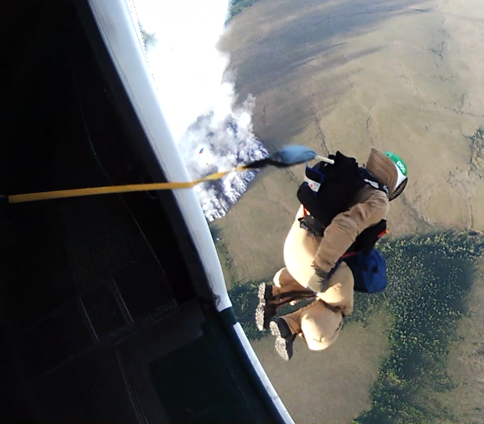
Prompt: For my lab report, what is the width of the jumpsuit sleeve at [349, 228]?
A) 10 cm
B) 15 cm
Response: B) 15 cm

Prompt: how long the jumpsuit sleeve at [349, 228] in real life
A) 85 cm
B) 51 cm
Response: B) 51 cm

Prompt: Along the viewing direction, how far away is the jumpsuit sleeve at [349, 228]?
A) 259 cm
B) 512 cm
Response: A) 259 cm

